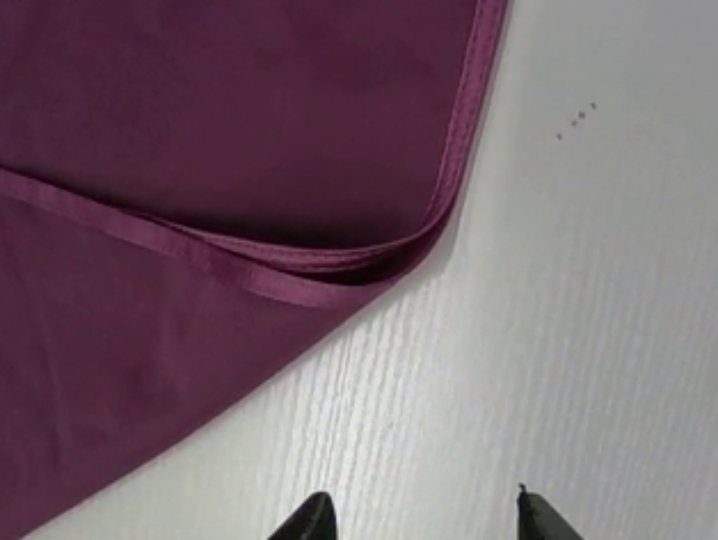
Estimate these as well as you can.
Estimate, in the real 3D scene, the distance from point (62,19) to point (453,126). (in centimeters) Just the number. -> 14
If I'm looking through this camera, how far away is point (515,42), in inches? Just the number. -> 10
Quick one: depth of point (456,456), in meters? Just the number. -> 0.27
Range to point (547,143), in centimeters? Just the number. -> 25
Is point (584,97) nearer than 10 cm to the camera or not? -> nope
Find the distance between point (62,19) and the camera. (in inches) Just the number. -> 12
